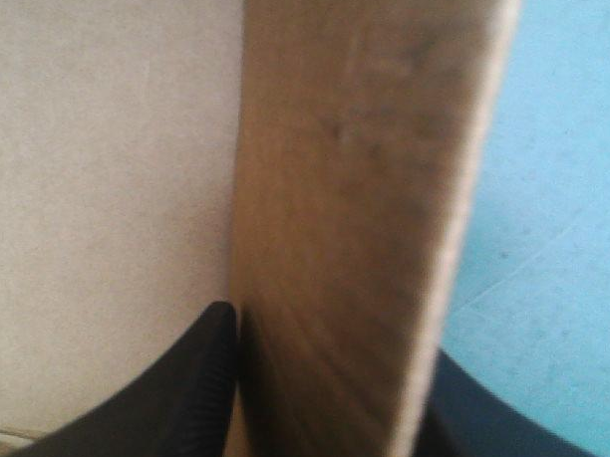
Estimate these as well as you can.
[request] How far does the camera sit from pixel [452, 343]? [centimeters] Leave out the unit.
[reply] 15.9
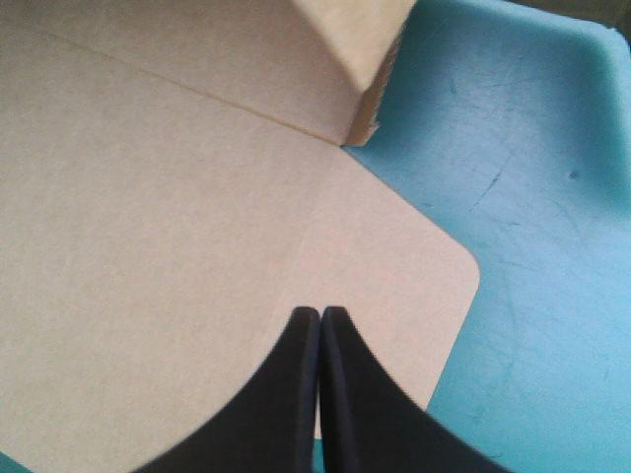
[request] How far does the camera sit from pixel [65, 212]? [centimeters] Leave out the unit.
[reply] 32.1
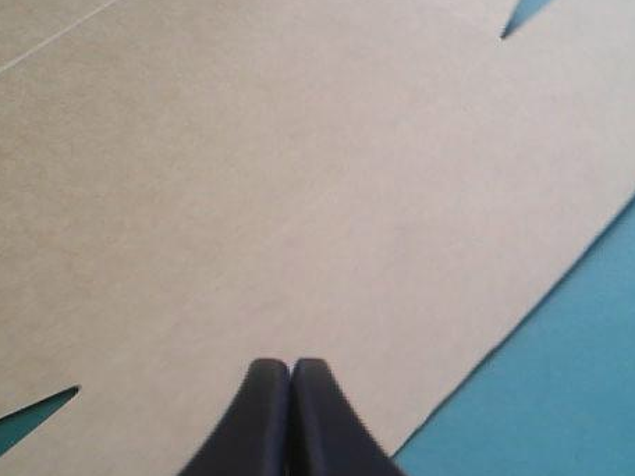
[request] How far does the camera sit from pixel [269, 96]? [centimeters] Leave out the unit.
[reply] 36.7
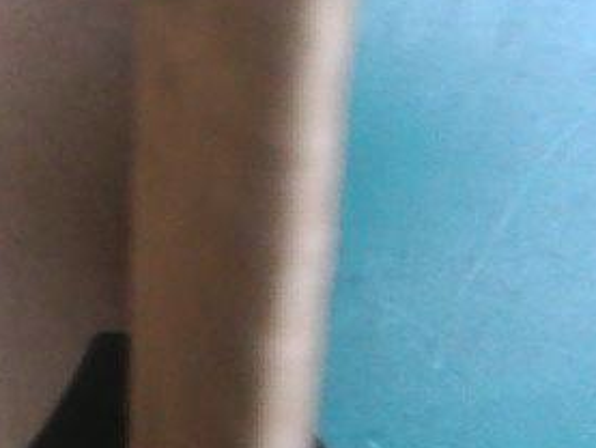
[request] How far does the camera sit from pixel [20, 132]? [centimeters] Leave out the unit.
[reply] 13.5
